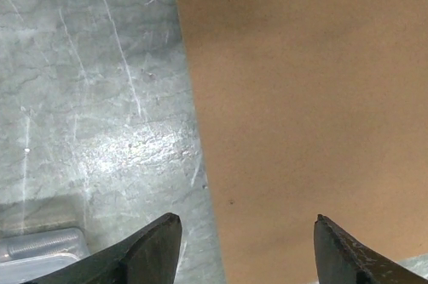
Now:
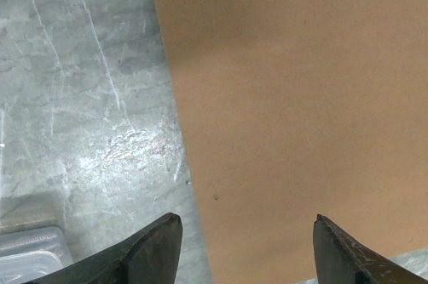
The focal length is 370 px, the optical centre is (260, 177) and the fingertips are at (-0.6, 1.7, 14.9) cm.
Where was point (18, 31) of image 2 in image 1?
[44, 41]
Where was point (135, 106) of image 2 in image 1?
[156, 113]
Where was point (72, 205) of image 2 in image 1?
[92, 207]
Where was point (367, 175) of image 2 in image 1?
[380, 181]
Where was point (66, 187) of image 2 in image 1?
[87, 190]
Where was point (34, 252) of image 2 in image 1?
[57, 253]
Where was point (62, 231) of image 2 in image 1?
[82, 232]
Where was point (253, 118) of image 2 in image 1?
[270, 126]
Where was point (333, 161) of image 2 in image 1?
[347, 167]
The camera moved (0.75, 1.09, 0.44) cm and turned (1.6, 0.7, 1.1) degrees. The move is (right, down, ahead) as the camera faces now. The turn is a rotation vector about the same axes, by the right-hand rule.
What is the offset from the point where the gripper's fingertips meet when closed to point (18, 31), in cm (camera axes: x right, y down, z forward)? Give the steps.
Same point in image 1: (44, 41)
Lens distortion: small
Without the rotation = (44, 41) rotated by (-1.6, -0.7, -1.1) degrees = (38, 56)
Disparity in y = 56 - 31 = 25 px
Pixels from centre = 56 - 177 = -121 px
Depth = (focal length * move down - pixels from centre * move ahead) / disparity = (370 * 1.09 - (-121) * 0.44) / 25 = (403.3 - (-53.24)) / 25 = 456.54 / 25 = 18.3 cm
Right of the camera: about -12.2 cm
Down from the camera: about -7.3 cm
From the fingertips = (right, down, depth) - fingertips = (-12.2, -7.3, 18.3) - (-0.6, 1.7, 14.9) = (-11.6, -9.0, 3.4) cm
Between the fingers? no
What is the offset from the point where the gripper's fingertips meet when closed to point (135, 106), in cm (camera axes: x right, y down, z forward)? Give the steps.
Same point in image 1: (156, 113)
Lens distortion: small
Without the rotation = (156, 113) rotated by (-1.6, -0.7, -1.1) degrees = (150, 125)
Disparity in y = 125 - 106 = 19 px
Pixels from centre = 125 - 177 = -52 px
Depth = (focal length * move down - pixels from centre * move ahead) / disparity = (370 * 1.09 - (-52) * 0.44) / 19 = (403.3 - (-22.88)) / 19 = 426.18 / 19 = 22.4 cm
Right of the camera = (x - centre x) * depth / focal length = (135 - 260) * 22.4 / 370 = -7.6 cm
Down from the camera = (y - centre y) * depth / focal length = (106 - 177) * 22.4 / 370 = -4.3 cm
From the fingertips = (right, down, depth) - fingertips = (-7.6, -4.3, 22.4) - (-0.6, 1.7, 14.9) = (-7.0, -6.0, 7.5) cm
Between the fingers? no
